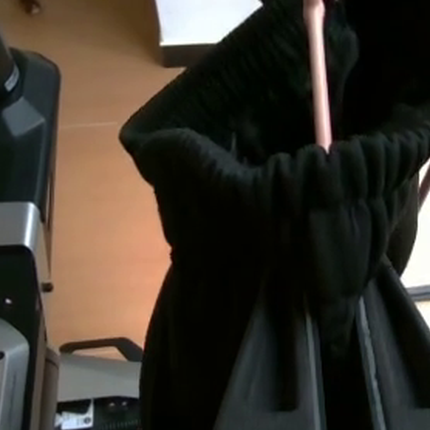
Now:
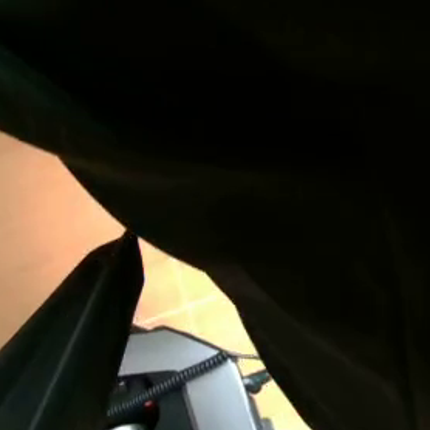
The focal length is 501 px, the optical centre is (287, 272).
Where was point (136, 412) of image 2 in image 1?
out of view
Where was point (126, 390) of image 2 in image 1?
[126, 410]
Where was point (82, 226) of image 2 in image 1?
[111, 244]
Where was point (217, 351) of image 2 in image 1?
hidden
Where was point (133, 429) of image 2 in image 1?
out of view
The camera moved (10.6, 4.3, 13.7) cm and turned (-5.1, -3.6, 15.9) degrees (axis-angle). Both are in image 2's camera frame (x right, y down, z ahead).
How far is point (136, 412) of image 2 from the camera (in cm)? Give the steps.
Same point in image 1: out of view, so can't triangulate
Depth ≈ 88.1 cm
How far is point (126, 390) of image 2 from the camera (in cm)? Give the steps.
Same point in image 1: (126, 410)
Lens distortion: small
With the camera's turn undone = (126, 410) rotated by (5.1, 3.6, -15.9) degrees = (199, 395)
Parallax in x = 199 − 126 = 73 px
Pixels from centre = 199 − 287 = -88 px
Depth = (focal length × move right − pixels from centre × move ahead) ÷ parallax = (501 × 10.6 − (-88) × 13.7) ÷ 73 = (5310.6 − (-1205.6)) ÷ 73 = 6516.2 ÷ 73 = 89.3 cm
